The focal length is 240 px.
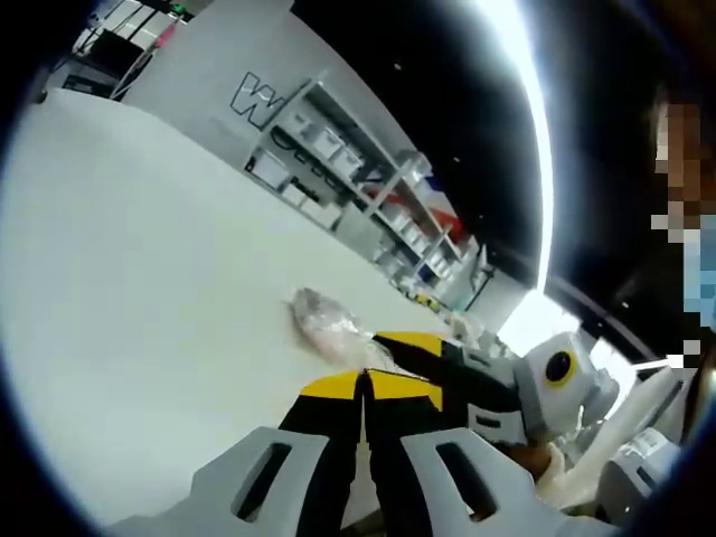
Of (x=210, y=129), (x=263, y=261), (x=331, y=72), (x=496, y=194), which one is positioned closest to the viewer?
(x=263, y=261)

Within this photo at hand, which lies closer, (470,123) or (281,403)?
(281,403)

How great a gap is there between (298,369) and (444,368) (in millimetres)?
109

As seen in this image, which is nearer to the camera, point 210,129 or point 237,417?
point 237,417

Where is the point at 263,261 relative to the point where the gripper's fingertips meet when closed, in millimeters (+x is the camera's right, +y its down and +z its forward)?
(-120, -60, 153)

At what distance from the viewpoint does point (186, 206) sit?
222mm

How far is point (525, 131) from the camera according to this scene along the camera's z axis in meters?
2.138

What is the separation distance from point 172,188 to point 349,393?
1.055 feet

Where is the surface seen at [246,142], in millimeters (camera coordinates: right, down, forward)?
(-1298, -1417, 2157)

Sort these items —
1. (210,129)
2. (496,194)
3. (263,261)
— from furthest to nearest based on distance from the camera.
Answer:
(496,194) → (210,129) → (263,261)

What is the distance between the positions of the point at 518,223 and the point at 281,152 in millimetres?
4156

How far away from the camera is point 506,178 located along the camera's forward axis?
310.5 centimetres

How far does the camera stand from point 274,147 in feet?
7.760

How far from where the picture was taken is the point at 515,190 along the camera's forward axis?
3.178 m

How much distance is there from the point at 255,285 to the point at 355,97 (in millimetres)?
3502

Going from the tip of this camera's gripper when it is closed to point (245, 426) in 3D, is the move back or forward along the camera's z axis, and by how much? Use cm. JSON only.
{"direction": "back", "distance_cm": 4.5}

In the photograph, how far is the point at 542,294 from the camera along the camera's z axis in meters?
4.579

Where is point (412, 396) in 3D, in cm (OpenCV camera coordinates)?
(2.0, 5.1, 8.3)

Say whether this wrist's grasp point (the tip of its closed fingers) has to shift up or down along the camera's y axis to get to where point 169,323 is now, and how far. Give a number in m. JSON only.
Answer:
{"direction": "up", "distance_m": 0.021}

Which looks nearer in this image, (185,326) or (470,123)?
(185,326)

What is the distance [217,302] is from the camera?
0.470 feet

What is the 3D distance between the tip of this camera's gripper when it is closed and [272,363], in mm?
57

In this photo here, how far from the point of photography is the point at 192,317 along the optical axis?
4.39 inches

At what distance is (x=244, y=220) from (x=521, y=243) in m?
5.136

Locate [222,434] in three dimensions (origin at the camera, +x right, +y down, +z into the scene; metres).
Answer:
(-0.058, 0.069, 0.067)

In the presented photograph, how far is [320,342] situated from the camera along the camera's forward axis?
7.34 inches

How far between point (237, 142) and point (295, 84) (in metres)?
1.015
